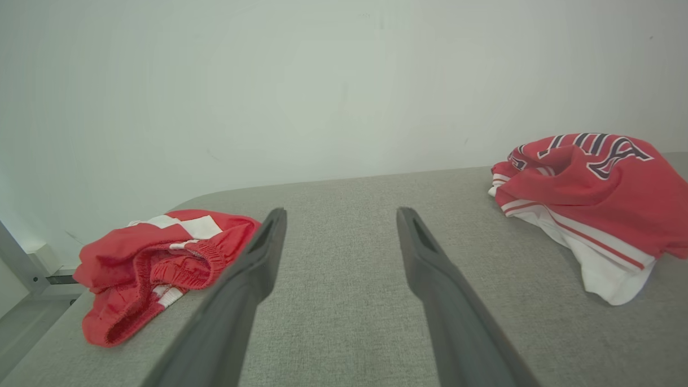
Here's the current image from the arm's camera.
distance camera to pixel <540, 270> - 246 millimeters.
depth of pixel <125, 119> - 596 millimeters.
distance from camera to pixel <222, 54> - 553 millimeters.
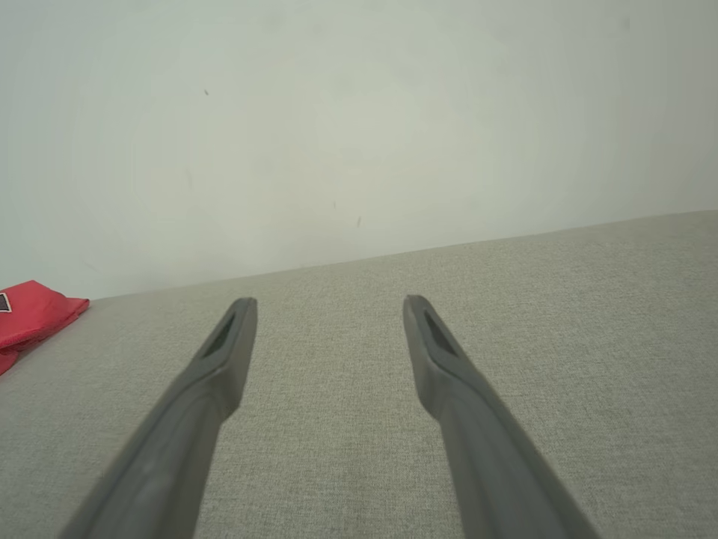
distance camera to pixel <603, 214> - 557 millimeters.
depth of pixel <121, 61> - 565 millimeters.
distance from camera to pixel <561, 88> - 503 millimeters.
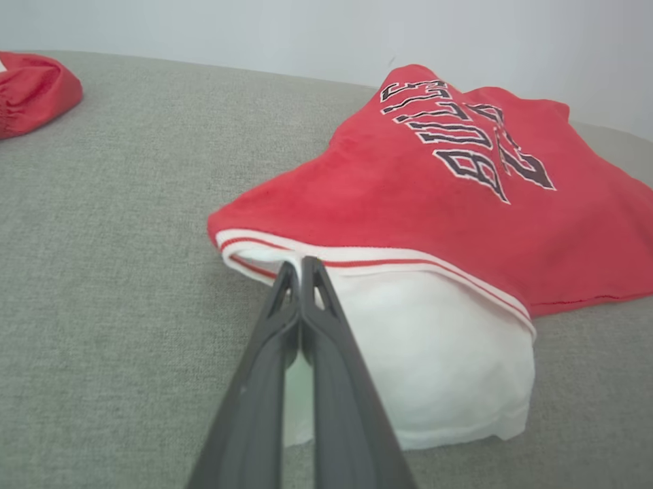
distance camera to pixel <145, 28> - 499 millimeters.
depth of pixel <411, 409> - 129 millimeters.
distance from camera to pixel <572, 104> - 711 millimeters.
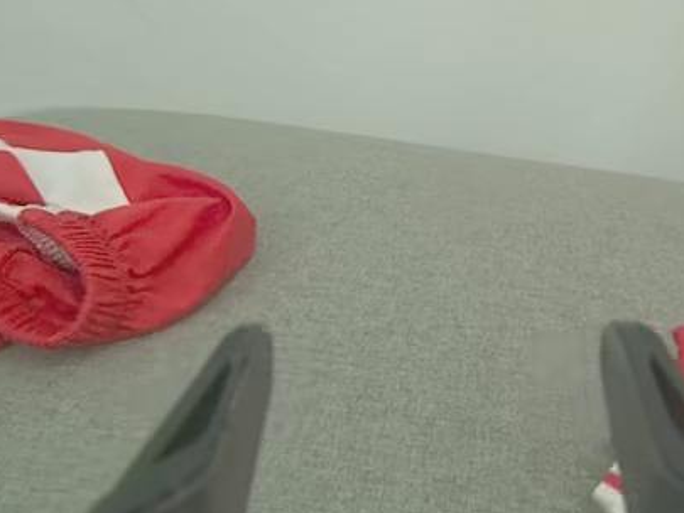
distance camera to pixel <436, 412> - 260 millimeters.
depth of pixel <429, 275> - 332 millimeters.
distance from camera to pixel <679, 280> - 333 millimeters.
